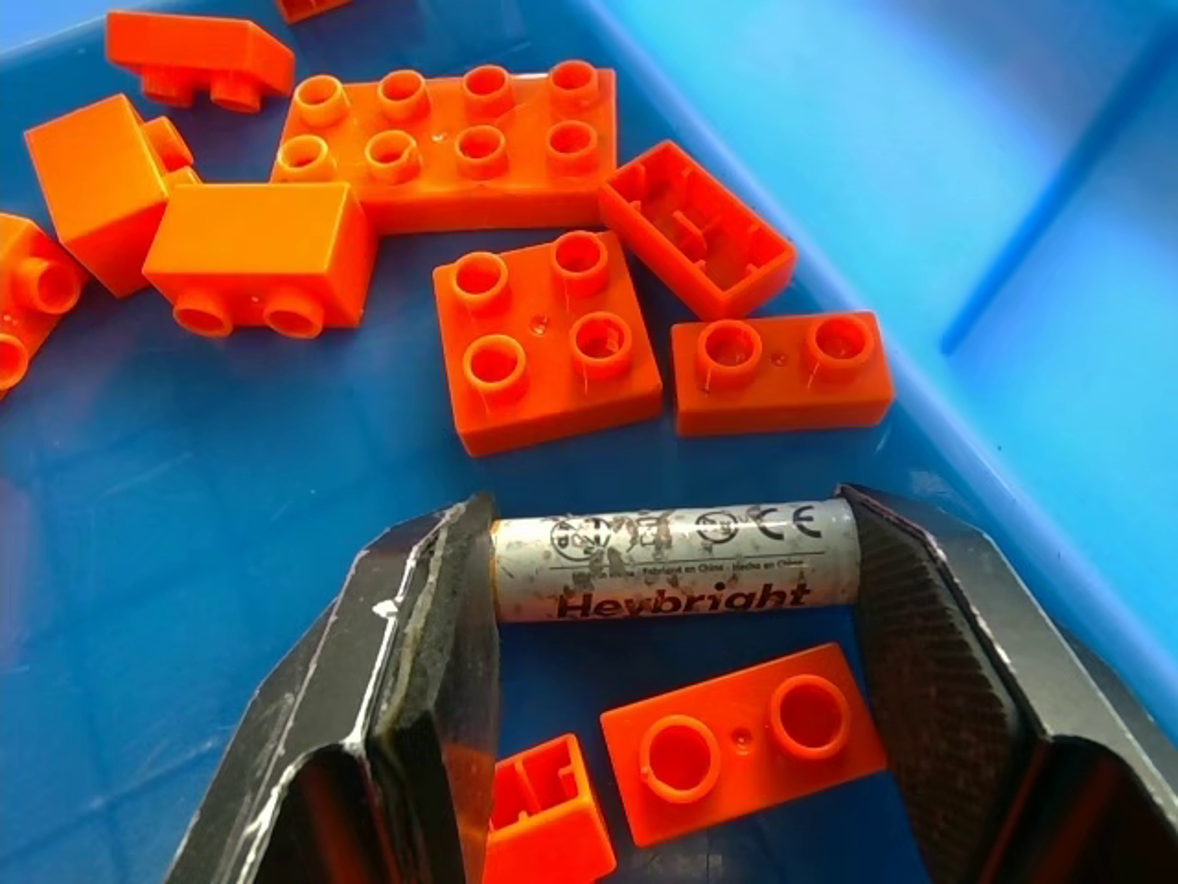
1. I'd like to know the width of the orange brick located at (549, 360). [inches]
That'd be about 1.2 in.
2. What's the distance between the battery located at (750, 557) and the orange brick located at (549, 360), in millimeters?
Looks like 41 mm.
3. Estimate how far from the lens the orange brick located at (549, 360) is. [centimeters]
The camera is 10.8 cm from the orange brick located at (549, 360).
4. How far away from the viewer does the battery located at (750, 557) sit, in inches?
Somewhere near 3.6 in.
